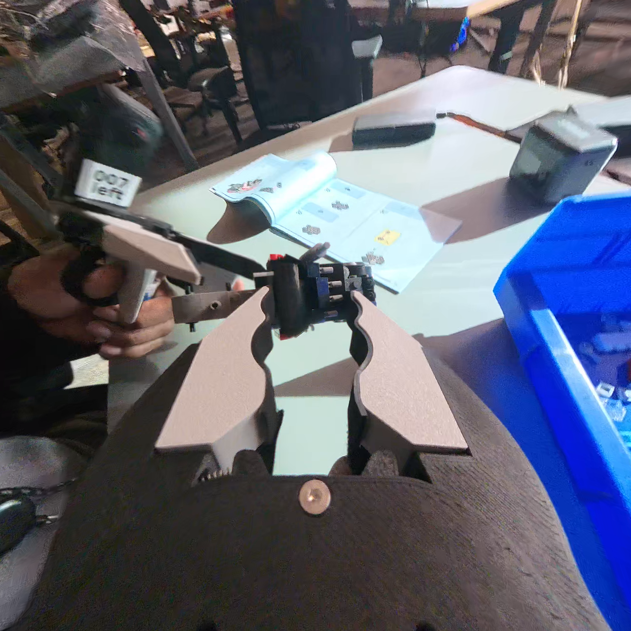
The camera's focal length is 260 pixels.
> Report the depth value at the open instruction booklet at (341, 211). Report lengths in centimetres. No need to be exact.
About 35 centimetres
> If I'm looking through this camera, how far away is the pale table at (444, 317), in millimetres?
About 239 millimetres
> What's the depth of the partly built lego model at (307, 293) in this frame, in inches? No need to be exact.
About 5 inches
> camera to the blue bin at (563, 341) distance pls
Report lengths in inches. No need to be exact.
About 6 inches
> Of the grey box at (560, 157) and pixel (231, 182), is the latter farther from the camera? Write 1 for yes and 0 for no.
1
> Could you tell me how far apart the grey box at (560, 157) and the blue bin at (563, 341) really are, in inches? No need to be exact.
About 8 inches
